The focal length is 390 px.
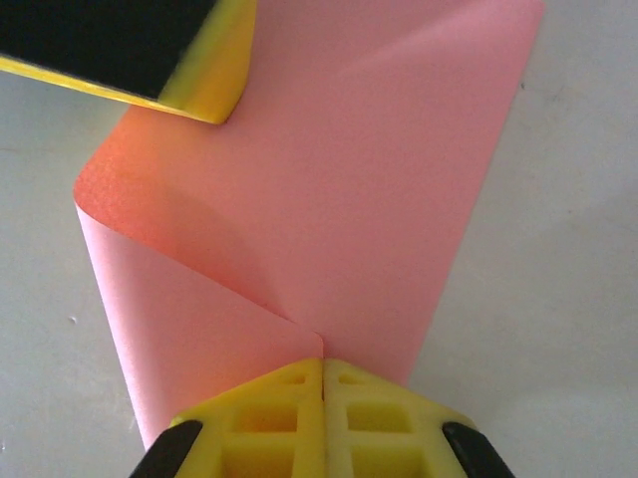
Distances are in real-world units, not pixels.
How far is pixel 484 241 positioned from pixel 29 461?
130 mm

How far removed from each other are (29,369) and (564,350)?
13.7 centimetres

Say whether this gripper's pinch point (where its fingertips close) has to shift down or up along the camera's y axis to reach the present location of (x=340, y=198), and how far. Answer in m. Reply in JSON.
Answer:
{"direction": "up", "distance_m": 0.044}

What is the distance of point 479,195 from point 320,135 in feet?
0.147

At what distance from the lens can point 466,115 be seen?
0.104m

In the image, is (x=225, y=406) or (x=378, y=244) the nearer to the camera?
(x=225, y=406)

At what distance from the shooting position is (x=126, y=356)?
10.1cm

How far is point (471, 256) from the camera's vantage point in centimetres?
9.9

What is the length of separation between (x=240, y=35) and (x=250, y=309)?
64 millimetres

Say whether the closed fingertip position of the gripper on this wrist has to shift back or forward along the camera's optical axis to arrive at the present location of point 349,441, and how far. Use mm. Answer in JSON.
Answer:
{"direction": "back", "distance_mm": 35}

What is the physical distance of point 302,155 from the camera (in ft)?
0.347

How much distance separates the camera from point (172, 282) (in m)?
0.103

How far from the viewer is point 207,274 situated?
103mm

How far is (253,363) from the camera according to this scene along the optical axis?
98mm

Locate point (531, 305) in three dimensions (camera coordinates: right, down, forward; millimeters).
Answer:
(53, 16, 96)

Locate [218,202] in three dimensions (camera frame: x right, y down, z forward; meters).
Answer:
(-0.026, -0.010, 0.105)

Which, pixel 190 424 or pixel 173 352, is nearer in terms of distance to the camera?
pixel 190 424

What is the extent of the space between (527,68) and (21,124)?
145 mm

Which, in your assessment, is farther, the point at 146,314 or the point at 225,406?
the point at 146,314

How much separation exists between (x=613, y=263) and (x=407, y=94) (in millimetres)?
68

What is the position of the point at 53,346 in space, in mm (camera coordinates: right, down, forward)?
(-71, 29, 104)

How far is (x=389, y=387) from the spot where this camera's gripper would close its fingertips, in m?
0.022

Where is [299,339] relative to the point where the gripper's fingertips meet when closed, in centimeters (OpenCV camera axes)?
(-0.6, -0.9, 0.4)

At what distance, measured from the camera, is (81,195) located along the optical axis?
0.110m

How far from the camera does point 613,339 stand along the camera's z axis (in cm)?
9.3
